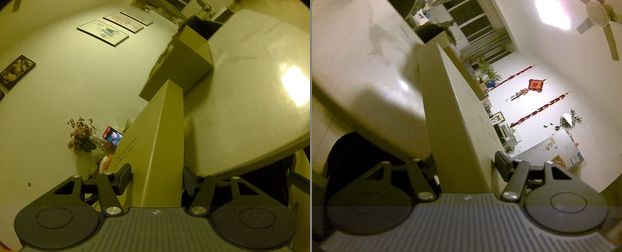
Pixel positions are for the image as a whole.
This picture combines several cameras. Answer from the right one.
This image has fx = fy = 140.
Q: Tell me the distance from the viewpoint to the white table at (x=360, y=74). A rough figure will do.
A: 15 cm
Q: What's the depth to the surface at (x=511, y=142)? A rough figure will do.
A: 200 cm
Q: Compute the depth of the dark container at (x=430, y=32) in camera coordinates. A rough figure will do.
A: 84 cm
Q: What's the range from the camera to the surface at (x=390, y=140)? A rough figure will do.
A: 17 cm
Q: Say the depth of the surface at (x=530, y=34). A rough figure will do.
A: 265 cm
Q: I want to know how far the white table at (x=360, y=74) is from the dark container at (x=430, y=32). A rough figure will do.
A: 89 cm
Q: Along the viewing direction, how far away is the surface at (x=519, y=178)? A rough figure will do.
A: 7 cm
